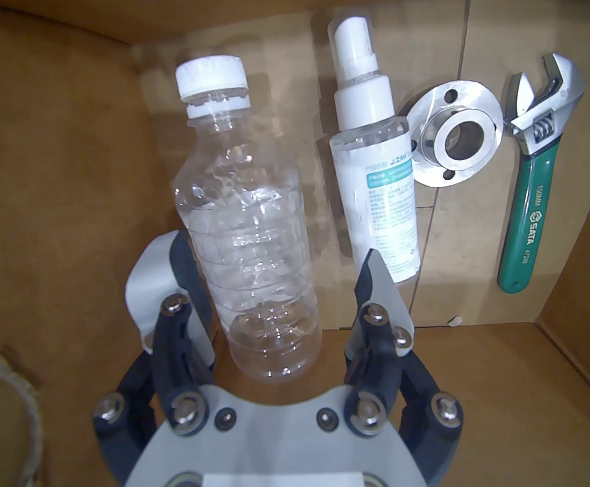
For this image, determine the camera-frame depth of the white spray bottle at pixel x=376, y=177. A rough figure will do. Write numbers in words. twelve centimetres
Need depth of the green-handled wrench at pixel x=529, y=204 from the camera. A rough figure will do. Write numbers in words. fifteen centimetres
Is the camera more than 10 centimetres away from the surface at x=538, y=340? yes
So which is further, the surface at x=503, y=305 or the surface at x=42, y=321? the surface at x=503, y=305
